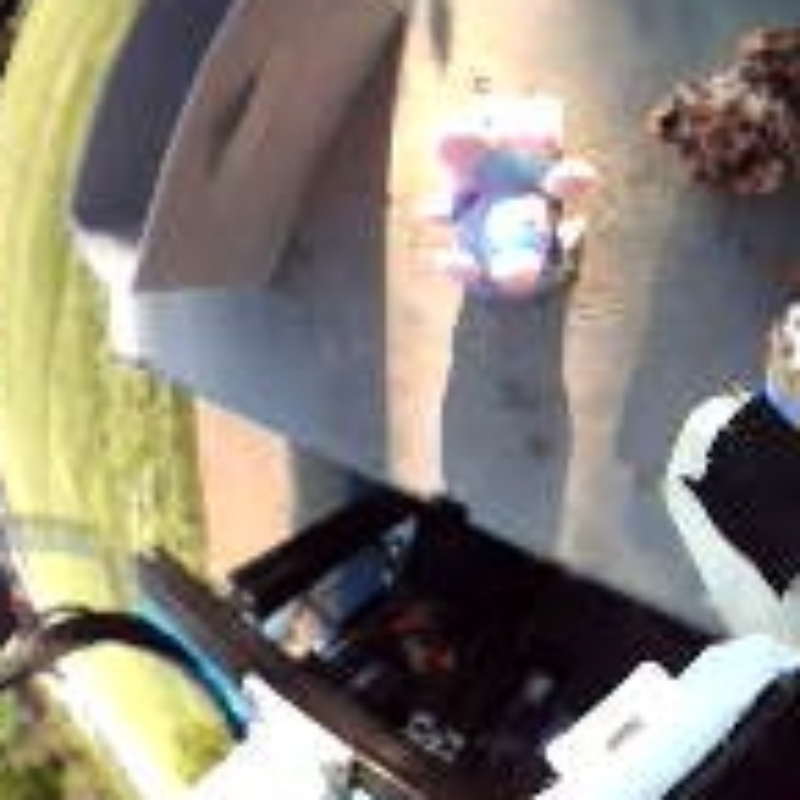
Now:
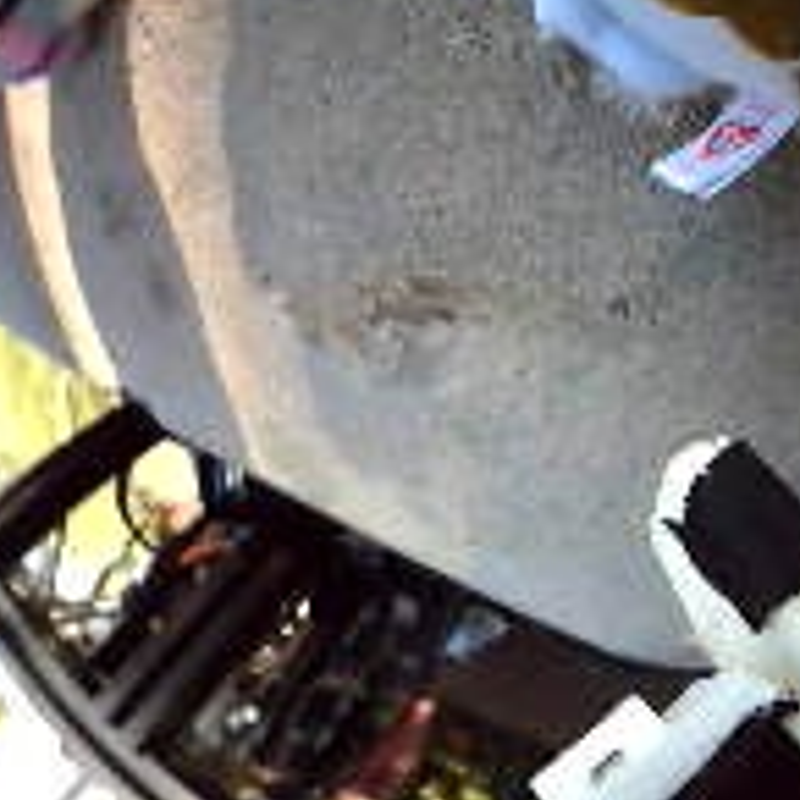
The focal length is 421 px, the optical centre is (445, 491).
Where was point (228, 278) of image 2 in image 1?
[602, 454]
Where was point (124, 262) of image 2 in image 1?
[512, 425]
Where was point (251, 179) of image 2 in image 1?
[637, 417]
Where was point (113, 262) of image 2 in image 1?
[500, 422]
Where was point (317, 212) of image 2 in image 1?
[667, 439]
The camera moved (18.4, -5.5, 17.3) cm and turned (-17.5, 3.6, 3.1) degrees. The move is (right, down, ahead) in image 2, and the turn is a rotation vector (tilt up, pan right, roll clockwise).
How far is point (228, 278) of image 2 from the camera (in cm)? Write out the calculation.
Match in image 1: (602, 454)
Lens distortion: too large to triangulate
Depth ≈ 13.7 cm
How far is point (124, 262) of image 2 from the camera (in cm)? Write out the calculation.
Match in image 1: (512, 425)
Lens distortion: too large to triangulate
Depth ≈ 15.3 cm
